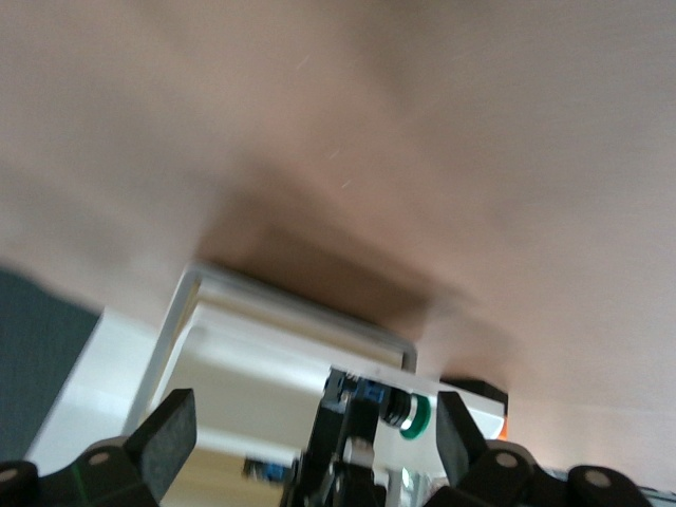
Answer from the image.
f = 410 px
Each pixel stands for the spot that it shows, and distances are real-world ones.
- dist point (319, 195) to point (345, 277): 4.8 in.
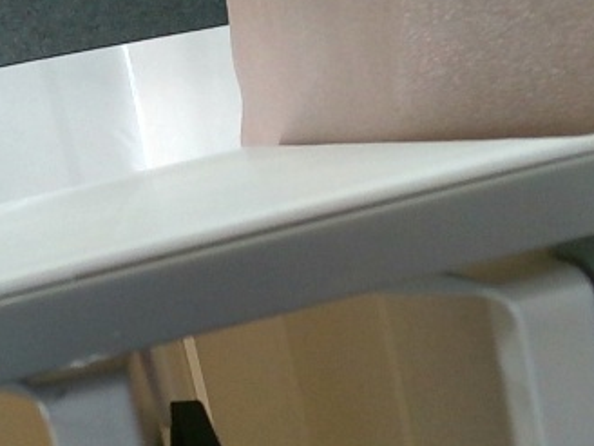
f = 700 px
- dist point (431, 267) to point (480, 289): 0.6 in.
